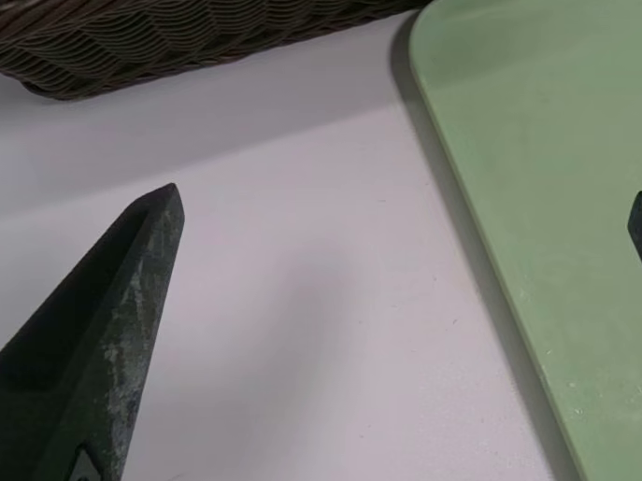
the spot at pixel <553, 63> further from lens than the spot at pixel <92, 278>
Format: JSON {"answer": true}
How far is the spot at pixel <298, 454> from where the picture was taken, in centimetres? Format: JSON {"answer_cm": 23}
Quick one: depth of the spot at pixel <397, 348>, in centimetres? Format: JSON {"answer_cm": 24}
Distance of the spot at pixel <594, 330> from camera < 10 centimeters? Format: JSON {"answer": false}
